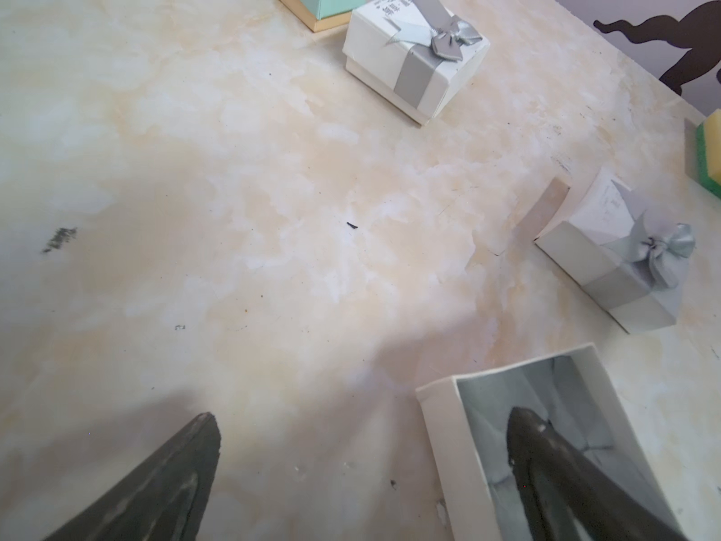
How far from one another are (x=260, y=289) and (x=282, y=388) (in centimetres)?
4.0

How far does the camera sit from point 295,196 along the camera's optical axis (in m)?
0.157

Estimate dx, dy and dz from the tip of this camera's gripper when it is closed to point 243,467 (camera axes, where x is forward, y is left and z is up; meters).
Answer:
(0.010, 0.041, -0.017)

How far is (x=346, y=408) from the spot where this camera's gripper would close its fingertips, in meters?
0.028

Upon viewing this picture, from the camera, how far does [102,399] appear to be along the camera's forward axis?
4.07 inches

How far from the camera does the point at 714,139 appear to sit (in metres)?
0.307

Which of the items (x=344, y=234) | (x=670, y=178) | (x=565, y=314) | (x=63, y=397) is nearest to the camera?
(x=63, y=397)

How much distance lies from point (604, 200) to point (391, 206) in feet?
0.446

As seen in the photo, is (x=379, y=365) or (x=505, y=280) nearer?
(x=379, y=365)

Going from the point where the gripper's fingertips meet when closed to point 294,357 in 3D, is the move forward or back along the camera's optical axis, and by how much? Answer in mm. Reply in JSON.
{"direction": "forward", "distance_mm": 28}

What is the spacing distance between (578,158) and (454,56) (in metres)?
0.148

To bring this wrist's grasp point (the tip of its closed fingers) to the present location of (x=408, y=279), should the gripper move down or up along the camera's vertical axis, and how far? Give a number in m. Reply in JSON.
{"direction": "up", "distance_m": 0.043}

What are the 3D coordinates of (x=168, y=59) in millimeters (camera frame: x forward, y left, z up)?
(169, 110, 114)

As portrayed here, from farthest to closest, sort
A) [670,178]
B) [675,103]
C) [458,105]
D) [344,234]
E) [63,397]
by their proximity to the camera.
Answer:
[675,103]
[670,178]
[458,105]
[344,234]
[63,397]

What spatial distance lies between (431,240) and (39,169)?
0.601ft

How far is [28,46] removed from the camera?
0.147 m

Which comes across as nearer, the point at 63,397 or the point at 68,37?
the point at 63,397

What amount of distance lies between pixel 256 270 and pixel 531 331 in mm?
146

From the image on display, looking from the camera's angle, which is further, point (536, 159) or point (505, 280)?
point (536, 159)

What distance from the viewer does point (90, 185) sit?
13.0 centimetres

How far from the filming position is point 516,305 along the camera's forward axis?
169mm

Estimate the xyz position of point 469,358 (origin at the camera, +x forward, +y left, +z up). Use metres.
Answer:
(0.148, -0.053, -0.039)

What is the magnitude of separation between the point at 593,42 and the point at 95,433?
572mm

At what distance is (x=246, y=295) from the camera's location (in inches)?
5.11

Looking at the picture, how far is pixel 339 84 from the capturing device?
0.202 metres

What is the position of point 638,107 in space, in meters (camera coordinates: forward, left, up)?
(0.328, -0.308, 0.170)

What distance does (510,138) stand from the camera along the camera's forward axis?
233mm
